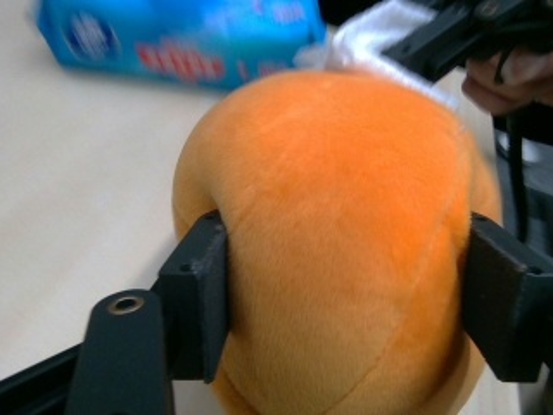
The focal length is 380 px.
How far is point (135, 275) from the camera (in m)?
0.180
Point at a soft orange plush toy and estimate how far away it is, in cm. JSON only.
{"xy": [336, 166], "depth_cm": 8.1}
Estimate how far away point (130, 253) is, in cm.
18.8
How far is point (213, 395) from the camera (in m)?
0.149
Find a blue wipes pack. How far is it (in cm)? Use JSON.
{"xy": [215, 44], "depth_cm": 26.5}
